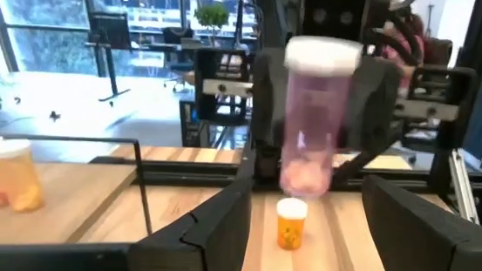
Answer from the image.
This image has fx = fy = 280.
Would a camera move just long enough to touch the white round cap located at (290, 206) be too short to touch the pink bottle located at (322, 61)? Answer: no
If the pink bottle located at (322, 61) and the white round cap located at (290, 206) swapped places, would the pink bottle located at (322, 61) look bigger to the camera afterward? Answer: no
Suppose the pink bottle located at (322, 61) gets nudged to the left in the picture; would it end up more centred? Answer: yes
